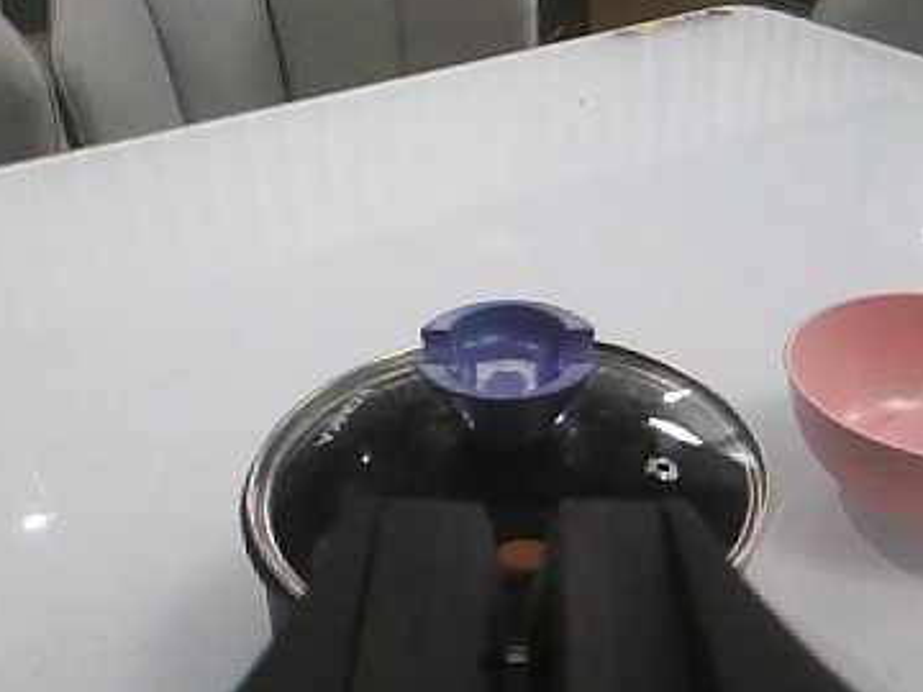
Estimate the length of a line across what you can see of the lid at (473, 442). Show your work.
Physical size ≈ 16.5 cm
Edges: (258, 459), (741, 423)
Apparent size = sqrt((741 - 258)^2 + (459 - 423)^2) = 484 px
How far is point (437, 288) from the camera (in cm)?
71.8
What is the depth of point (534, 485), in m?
0.394
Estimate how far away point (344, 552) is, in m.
0.104
